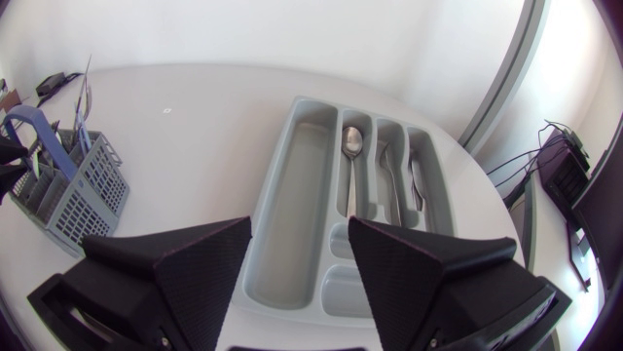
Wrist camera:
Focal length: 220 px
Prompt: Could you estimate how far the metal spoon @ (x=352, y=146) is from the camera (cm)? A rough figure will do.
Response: Looks like 39 centimeters.

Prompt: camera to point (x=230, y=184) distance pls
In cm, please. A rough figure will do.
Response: That's 32 centimeters.

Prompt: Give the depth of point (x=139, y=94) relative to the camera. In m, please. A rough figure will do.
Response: 0.47 meters or so.

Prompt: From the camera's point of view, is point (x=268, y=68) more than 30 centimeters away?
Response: yes

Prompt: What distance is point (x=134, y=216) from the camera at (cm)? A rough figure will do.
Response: That's 25 centimeters.

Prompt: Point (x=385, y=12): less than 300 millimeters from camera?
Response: no

